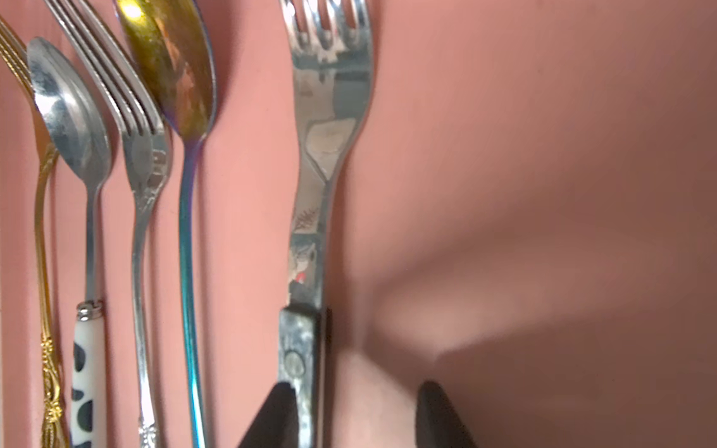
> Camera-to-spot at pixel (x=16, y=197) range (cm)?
20.1
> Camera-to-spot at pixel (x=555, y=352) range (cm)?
8.9
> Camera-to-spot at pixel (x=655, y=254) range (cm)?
7.8
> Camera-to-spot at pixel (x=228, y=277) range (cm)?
13.6
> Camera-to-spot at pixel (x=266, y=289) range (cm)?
12.8
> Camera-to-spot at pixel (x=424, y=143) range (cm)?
9.7
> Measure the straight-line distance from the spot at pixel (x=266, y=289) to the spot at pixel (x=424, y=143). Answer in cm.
6.3
